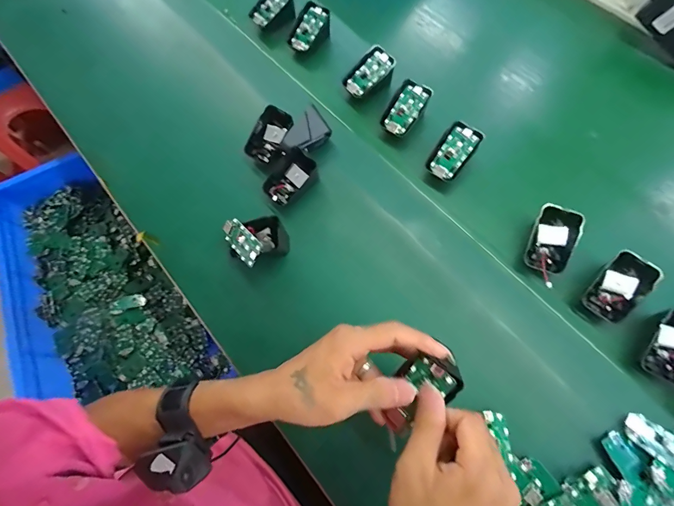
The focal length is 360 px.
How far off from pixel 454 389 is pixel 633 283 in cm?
24.8

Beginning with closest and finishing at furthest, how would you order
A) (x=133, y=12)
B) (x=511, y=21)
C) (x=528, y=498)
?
(x=528, y=498)
(x=133, y=12)
(x=511, y=21)

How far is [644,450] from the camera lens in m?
0.326

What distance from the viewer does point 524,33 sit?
2.924 ft

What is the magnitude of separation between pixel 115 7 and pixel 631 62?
0.861 m

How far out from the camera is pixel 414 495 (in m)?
0.244

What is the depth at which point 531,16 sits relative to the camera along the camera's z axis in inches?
34.27

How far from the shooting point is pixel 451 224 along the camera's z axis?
1.351ft

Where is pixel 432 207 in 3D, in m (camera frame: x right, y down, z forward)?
(0.112, -0.053, 0.418)

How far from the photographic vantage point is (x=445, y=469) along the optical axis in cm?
24.7

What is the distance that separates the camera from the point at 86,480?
0.290m

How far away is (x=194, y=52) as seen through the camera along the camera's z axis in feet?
2.182

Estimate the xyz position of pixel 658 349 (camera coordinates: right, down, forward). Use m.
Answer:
(0.319, 0.096, 0.356)

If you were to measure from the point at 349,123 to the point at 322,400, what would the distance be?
0.381 m

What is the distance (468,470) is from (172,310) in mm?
750

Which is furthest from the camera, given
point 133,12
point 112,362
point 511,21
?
point 511,21

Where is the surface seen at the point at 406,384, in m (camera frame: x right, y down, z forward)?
(0.052, 0.098, 0.269)

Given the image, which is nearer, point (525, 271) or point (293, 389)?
point (293, 389)

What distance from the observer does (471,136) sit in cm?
42.8

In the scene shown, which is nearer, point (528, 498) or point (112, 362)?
point (528, 498)

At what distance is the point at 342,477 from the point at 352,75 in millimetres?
498

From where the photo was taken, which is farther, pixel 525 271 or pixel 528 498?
pixel 525 271

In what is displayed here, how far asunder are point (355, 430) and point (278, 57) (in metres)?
0.538
